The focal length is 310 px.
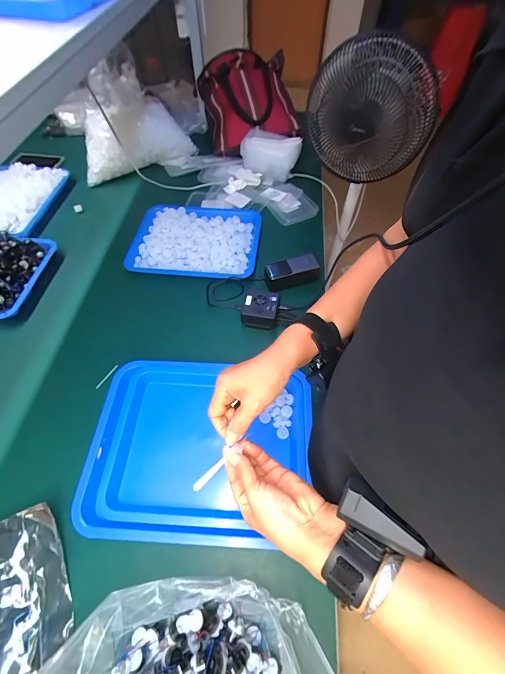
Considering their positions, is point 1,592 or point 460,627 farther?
point 1,592

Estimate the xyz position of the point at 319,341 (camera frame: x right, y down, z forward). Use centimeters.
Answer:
(8.2, 0.6, 37.9)

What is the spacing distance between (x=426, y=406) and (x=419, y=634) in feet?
0.53

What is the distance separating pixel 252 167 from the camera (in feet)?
3.08

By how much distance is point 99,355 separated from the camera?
67.5 cm

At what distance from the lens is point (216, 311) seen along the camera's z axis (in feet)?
2.37

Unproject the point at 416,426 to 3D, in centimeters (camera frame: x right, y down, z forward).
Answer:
(11.1, 6.1, 21.0)

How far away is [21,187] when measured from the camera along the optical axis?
0.84 metres

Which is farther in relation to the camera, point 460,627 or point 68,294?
point 68,294

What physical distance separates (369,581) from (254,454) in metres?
0.16

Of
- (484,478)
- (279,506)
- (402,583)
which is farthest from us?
(279,506)

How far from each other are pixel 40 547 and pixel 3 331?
46.0 centimetres

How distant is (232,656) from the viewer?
387 mm

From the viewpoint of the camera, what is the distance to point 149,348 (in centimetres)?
70.8

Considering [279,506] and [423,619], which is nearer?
[423,619]

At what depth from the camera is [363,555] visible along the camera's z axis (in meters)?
0.26

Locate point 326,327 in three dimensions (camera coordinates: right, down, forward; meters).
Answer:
(0.091, -0.012, 0.381)

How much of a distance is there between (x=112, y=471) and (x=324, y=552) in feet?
1.32

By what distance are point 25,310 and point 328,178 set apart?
930mm

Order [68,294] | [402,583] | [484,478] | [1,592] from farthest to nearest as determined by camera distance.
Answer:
[68,294] > [1,592] > [402,583] > [484,478]

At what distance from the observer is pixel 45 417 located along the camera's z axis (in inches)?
24.17

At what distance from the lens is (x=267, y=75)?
1.04 meters

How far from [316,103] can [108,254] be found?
0.67m
